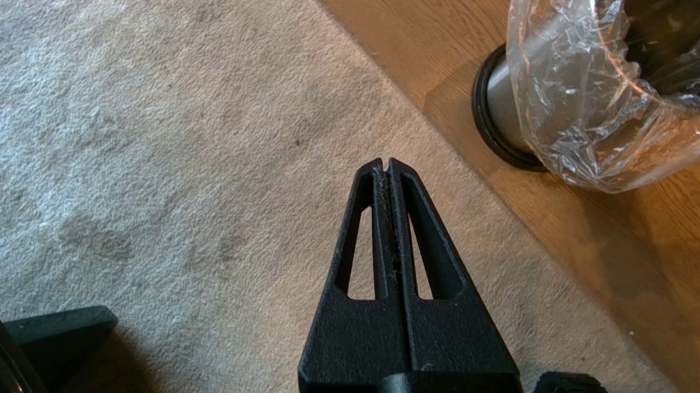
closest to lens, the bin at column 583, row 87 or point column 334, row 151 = bin at column 583, row 87
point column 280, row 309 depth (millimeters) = 648
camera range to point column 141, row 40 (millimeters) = 683
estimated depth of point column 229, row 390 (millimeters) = 635
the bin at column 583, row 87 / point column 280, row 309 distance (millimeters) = 504
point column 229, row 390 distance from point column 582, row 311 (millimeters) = 575
